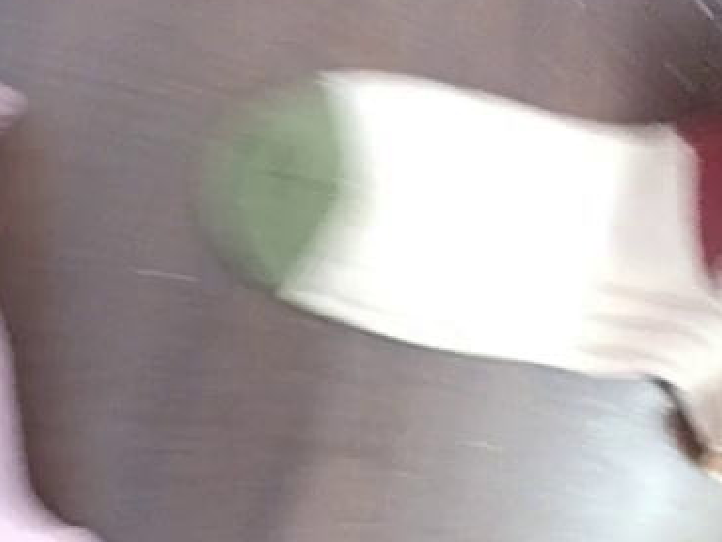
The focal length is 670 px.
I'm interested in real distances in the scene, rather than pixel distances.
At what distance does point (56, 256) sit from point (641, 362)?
19.4 centimetres

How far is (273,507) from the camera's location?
0.20 m

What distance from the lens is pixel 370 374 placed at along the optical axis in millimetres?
202

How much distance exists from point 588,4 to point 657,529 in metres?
0.18

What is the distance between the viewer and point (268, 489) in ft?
0.66

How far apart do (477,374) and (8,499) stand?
0.16 meters

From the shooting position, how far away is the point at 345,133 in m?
0.20

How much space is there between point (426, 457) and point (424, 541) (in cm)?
2.8

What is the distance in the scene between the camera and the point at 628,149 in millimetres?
200

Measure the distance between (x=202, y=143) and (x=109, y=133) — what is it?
33 mm

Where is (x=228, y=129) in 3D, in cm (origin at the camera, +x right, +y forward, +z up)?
(-4.2, 20.6, 4.5)

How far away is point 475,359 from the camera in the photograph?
20.1cm

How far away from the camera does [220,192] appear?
0.20m

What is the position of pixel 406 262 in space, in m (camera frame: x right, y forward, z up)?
(0.014, 0.201, 0.003)

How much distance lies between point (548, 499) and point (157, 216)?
154 millimetres

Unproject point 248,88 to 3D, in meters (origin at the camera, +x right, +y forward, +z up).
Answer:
(-0.036, 0.207, 0.059)

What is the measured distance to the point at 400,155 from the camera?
0.20 metres

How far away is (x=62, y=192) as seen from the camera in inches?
8.15
